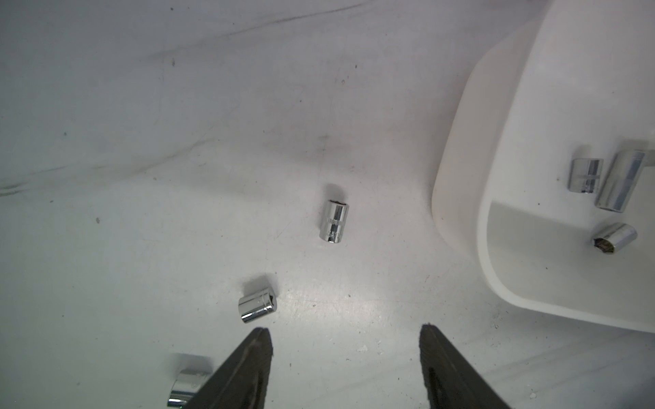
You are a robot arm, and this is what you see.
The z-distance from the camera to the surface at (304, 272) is 17.0cm.
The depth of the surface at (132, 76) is 12.8cm.
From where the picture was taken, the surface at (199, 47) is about 13.2cm away.
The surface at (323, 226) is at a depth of 15.7cm.
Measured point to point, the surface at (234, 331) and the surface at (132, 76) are 16.4cm apart.
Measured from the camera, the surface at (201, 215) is 14.9cm away.
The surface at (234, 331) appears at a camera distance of 16.8cm.
